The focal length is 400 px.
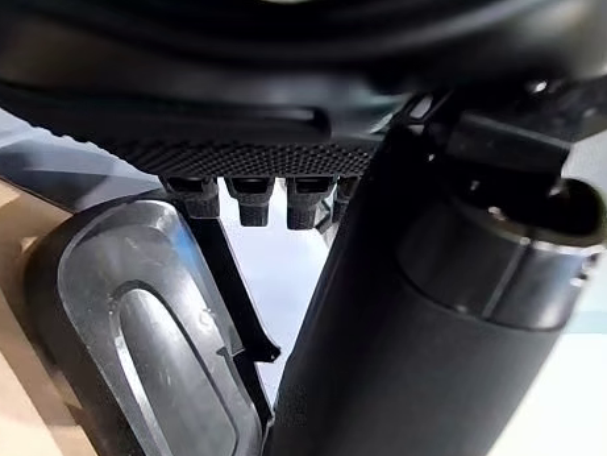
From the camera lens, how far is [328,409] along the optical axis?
6.6 centimetres

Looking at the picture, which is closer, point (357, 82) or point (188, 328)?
point (357, 82)

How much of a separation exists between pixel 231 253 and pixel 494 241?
0.265 meters

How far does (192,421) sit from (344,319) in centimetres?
26.7

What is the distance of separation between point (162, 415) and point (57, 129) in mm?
247

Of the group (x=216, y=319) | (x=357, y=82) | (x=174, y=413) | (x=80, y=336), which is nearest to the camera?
(x=357, y=82)

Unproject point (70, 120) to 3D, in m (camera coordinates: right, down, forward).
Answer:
(-0.035, -0.016, 0.060)

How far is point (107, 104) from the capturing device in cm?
5.7

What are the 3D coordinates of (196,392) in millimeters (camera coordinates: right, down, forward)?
(-81, 124, 288)

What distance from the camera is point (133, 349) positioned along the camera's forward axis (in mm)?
247

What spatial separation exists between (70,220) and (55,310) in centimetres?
5.1

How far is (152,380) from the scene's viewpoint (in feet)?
0.835

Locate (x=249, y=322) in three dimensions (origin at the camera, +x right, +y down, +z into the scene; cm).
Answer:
(-4.5, 7.8, 32.2)

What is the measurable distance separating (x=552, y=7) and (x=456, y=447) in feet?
0.197

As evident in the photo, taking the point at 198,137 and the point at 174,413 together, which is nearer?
the point at 198,137

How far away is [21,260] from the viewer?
204 mm

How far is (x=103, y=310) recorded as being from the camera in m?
0.230

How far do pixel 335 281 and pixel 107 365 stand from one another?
213 millimetres

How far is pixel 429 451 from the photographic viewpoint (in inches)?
2.48

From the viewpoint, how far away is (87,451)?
0.218m

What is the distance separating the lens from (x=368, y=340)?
6.0 cm

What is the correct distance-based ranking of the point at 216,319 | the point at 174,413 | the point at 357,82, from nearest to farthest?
the point at 357,82 < the point at 174,413 < the point at 216,319
